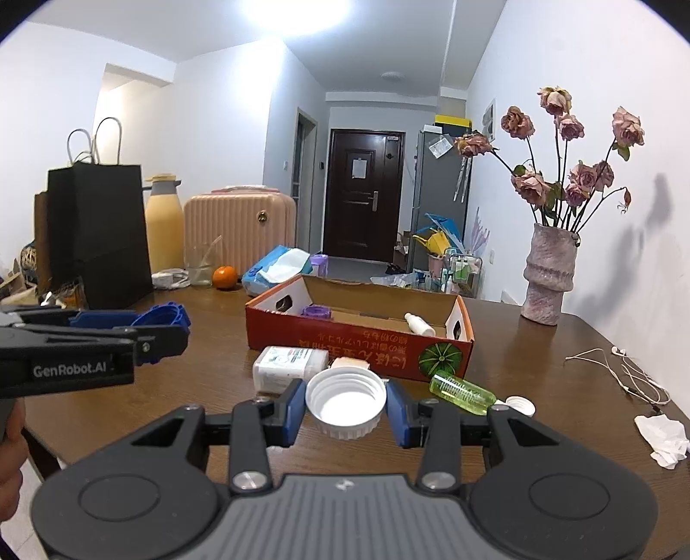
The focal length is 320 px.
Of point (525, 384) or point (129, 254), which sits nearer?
point (525, 384)

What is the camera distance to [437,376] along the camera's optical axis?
391 mm

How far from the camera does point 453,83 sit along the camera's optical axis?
9.569 feet

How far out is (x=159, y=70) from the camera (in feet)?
7.68

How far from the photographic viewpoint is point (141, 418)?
0.30 meters

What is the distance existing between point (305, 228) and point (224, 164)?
1764 millimetres

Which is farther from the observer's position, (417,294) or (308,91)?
(308,91)

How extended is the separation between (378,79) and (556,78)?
3404 millimetres

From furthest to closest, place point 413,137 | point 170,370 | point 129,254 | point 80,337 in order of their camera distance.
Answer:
point 413,137, point 129,254, point 170,370, point 80,337

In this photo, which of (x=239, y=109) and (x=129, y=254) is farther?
(x=239, y=109)

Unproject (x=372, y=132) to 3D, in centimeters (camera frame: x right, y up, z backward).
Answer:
(40.7, 277.6, -444.8)

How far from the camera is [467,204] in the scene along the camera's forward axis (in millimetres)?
2943

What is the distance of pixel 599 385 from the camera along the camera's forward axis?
0.42 metres

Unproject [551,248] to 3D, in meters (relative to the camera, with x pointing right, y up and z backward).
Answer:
(0.477, 0.146, -0.629)

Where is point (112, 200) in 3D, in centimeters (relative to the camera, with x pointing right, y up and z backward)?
(-49.6, 23.5, -51.7)

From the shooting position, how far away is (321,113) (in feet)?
13.41

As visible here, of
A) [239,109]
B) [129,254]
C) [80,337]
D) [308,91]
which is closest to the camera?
[80,337]

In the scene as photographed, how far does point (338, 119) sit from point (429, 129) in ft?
7.38

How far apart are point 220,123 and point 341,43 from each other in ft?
5.00

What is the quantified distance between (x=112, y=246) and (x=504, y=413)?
723 mm

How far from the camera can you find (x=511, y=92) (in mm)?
1446

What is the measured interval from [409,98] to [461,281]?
3449 mm

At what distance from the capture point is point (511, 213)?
1.63 metres
